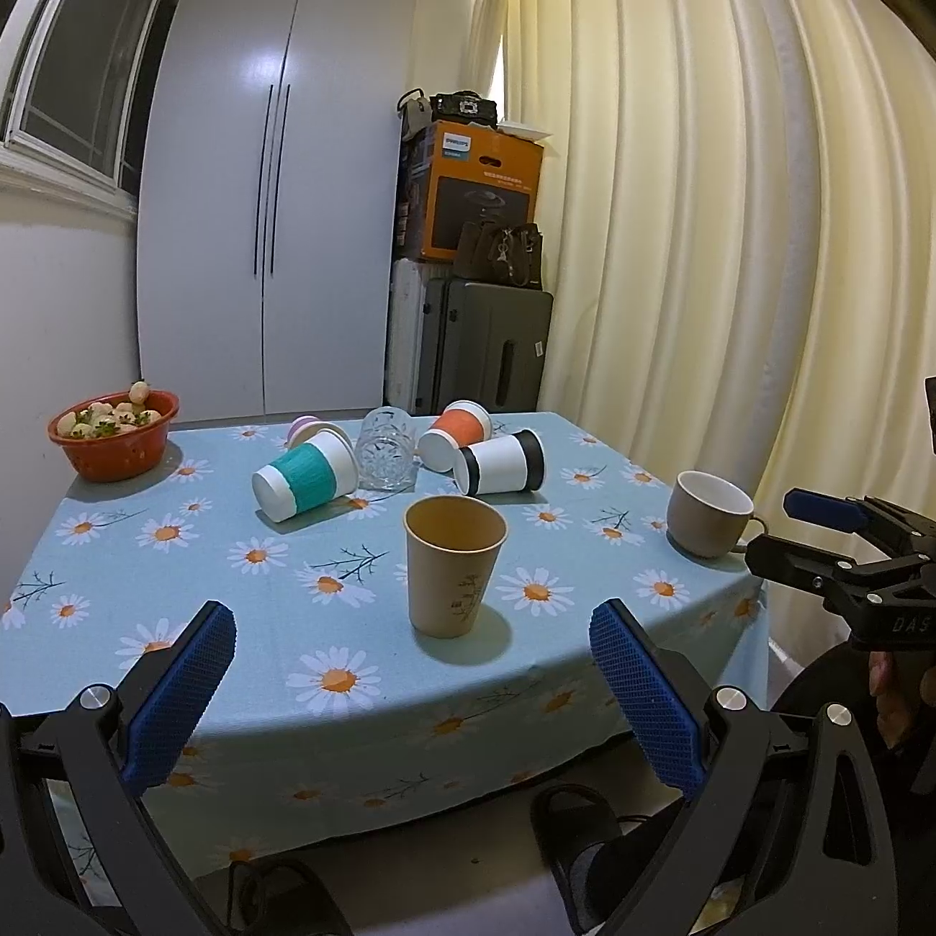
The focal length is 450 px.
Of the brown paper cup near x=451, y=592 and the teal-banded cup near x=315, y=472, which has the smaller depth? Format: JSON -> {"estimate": "brown paper cup"}
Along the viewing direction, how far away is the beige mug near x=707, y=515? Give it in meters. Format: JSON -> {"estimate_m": 0.386}
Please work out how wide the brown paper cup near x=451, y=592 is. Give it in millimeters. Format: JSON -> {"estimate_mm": 56}
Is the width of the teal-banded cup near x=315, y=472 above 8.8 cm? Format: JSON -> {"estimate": false}
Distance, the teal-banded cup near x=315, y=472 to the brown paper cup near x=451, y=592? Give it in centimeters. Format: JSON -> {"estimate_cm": 19.8}
